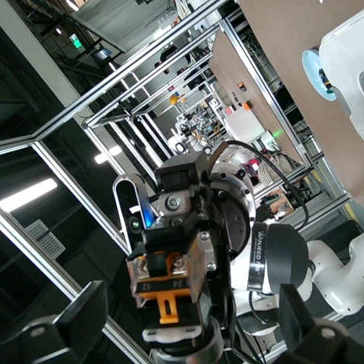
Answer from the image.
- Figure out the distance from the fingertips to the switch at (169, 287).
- 20 millimetres
